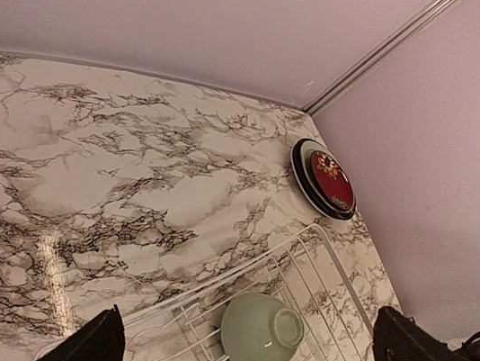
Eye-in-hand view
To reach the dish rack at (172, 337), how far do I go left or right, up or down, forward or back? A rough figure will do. left: 0.09m; down: 0.23m; forward: 0.15m
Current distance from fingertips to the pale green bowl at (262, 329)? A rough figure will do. 0.27m
